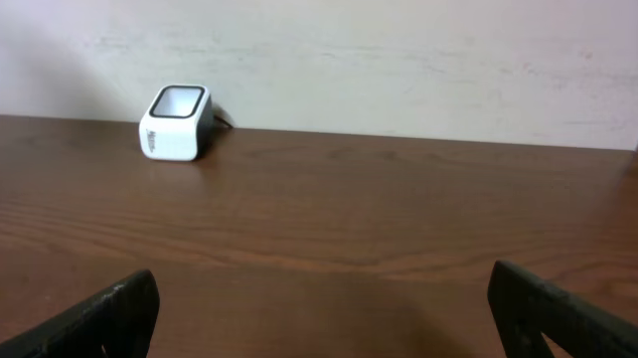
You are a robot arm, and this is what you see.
Need depth of the surface at (451,22) from the camera.
[A] 303.8 cm
[B] 91.1 cm
[C] 49.9 cm
[D] 166.3 cm
[C] 49.9 cm
Estimate the extra distance from the camera to the surface at (124,52) compared with the surface at (567,230).
[A] 8.5 cm
[B] 25.9 cm
[C] 12.4 cm
[D] 17.9 cm
[D] 17.9 cm
Tell me how far into the scene the surface at (215,134) sits, measured from the camera.
[A] 87.7 cm
[B] 58.8 cm
[C] 39.4 cm
[B] 58.8 cm
depth from camera for the surface at (16,17)
[A] 166.1 cm
[B] 54.4 cm
[C] 95.1 cm
[B] 54.4 cm
Distance of the surface at (215,134) relative to the surface at (567,230)?
[A] 185.8 cm
[B] 53.8 cm
[C] 100.0 cm
[B] 53.8 cm
Estimate the real-world distance between the surface at (124,52) and the surface at (451,22).
[A] 54.6 cm
[B] 108.3 cm
[C] 214.8 cm
[D] 426.0 cm
[A] 54.6 cm
